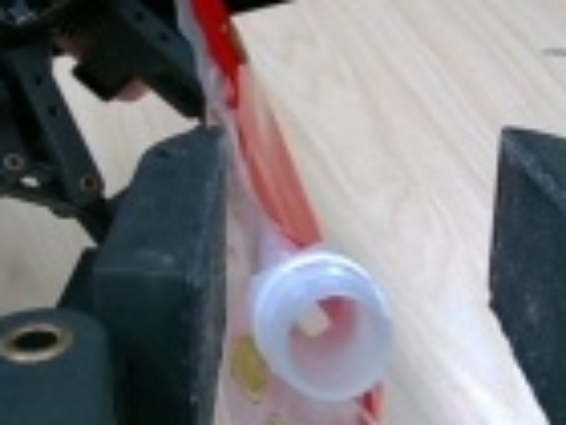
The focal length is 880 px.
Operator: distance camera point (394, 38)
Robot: approximately 50.6 cm
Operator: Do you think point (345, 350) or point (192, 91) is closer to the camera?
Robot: point (345, 350)
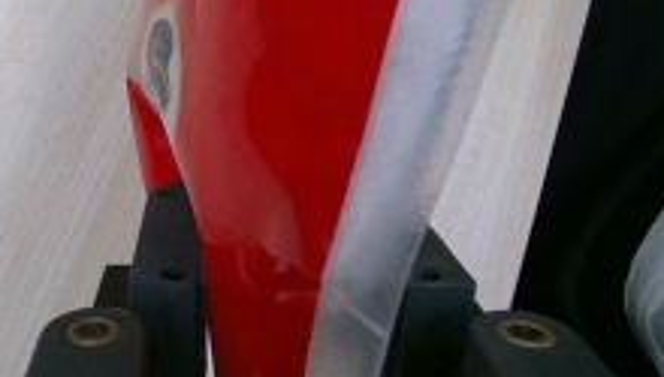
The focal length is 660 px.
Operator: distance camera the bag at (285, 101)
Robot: approximately 6.8 cm
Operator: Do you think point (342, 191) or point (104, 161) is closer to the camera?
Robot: point (342, 191)
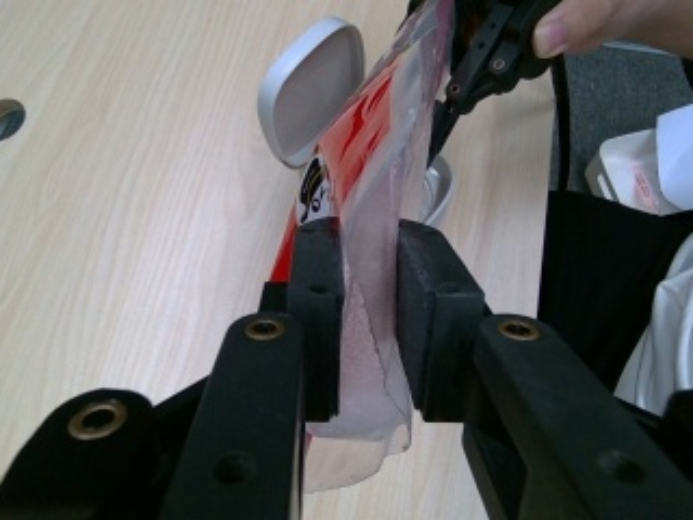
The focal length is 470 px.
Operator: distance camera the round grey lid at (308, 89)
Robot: approximately 25.8 cm
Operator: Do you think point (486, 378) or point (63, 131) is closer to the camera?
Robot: point (486, 378)
